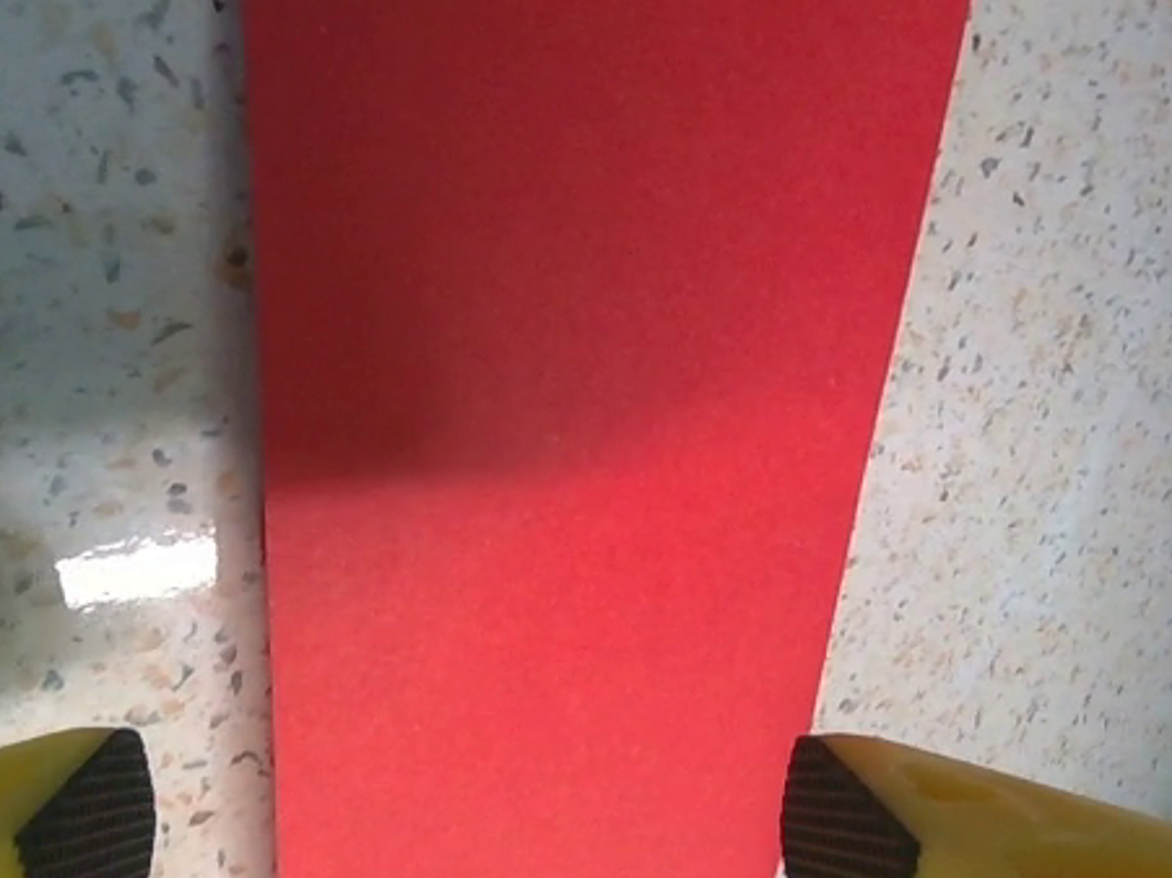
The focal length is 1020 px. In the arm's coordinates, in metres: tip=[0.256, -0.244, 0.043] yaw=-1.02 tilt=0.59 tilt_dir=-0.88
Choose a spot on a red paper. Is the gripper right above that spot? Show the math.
Red paper: at (583, 307)
Where the gripper would land: (314, 615)
Gap right in the image ≈ 0.036 m
Gap up in the image ≈ 0.032 m
Image right, in the arm's axes = (cos(yaw), sin(yaw)) = (cos(-1.02), sin(-1.02)) = (0.523, -0.852)
Image up, in the arm's axes = (-sin(yaw), cos(yaw)) = (0.852, 0.523)
Move = gap right × image right + gap up × image up = 0.036 × (0.523, -0.852) + 0.032 × (0.852, 0.523) = (0.046, -0.014) m
Target = tip + move = (0.256, -0.244) + (0.046, -0.014) = (0.302, -0.258) m
Length of the move = √(0.046² + (-0.014)²) = 0.048 m
Lined up (within 0.02 m)? 0.048 ≥ 0.02, so no
